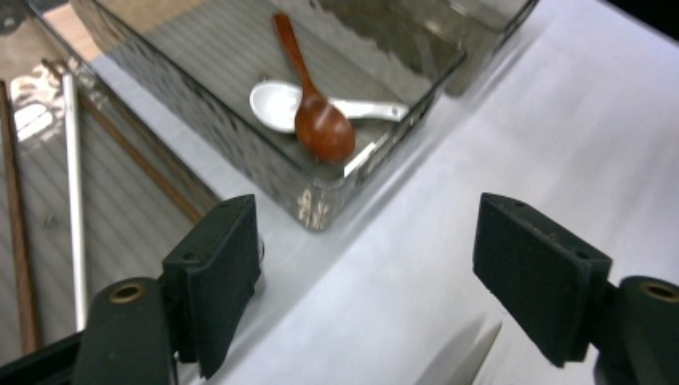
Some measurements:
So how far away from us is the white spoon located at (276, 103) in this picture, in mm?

Close to 263 mm.

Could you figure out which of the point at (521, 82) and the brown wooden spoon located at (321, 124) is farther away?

The point at (521, 82) is further away.

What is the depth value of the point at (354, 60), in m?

Maybe 0.320 m.

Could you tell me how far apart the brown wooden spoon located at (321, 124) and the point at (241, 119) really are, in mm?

Estimated: 70 mm.

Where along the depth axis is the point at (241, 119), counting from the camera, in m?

0.192 m from the camera.

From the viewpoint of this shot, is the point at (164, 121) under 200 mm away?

no

